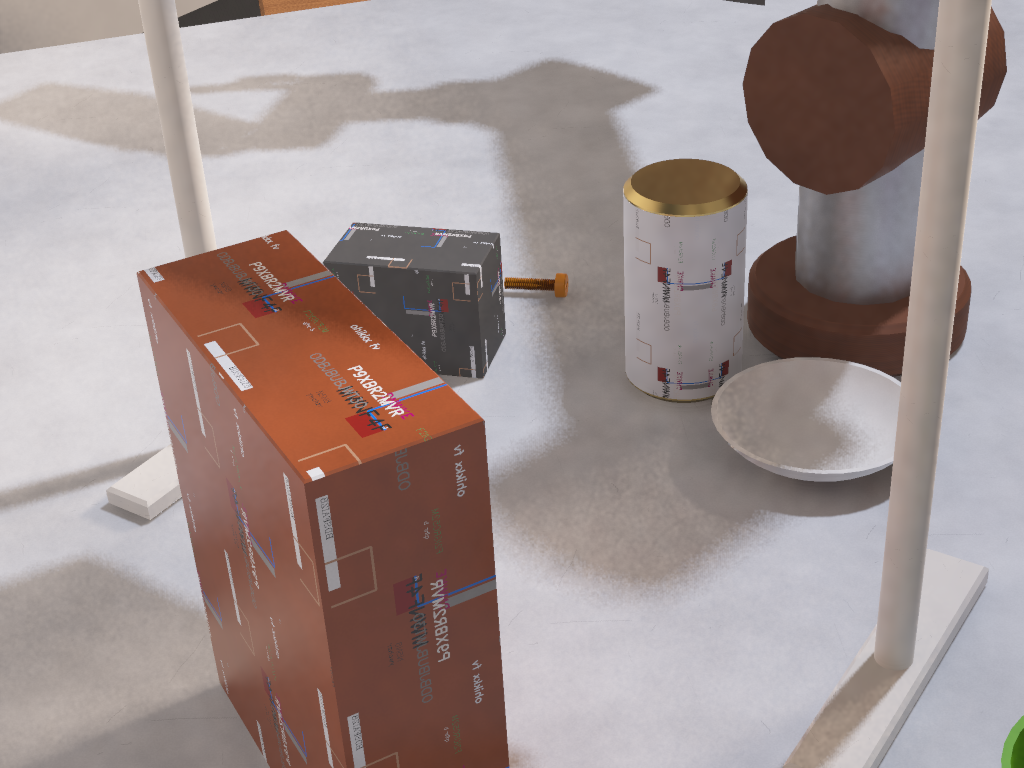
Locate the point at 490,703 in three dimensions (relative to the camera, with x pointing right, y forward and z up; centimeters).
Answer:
(-0.8, 54.0, -11.2)

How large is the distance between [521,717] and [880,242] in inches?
13.96

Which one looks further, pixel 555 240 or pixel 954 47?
pixel 555 240

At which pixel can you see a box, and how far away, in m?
[329,515], 0.466 m

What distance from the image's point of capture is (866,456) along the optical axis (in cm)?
80.2

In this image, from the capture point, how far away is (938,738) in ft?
2.091

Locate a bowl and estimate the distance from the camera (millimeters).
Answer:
[810, 417], 835 millimeters

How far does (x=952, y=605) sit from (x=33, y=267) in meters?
0.653

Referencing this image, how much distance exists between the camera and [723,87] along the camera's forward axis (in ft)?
4.107

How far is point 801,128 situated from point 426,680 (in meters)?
0.426

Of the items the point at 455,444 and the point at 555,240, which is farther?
the point at 555,240

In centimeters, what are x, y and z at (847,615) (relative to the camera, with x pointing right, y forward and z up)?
(15.3, 70.4, -10.6)

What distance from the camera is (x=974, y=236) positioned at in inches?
39.81

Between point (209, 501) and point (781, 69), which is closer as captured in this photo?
point (209, 501)

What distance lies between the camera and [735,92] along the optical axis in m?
1.242

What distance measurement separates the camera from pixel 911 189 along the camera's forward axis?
2.755ft

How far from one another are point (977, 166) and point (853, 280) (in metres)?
0.290

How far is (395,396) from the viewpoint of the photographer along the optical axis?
0.493 metres

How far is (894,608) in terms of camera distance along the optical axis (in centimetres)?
63.8
